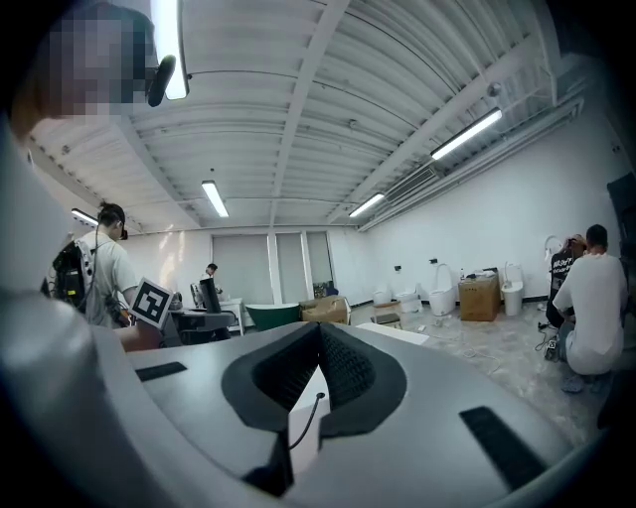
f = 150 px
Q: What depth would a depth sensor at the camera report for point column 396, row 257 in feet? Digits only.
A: 13.9
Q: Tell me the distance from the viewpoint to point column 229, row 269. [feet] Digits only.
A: 12.2
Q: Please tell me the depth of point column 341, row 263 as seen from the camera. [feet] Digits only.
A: 15.7
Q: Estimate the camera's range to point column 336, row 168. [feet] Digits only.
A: 8.1
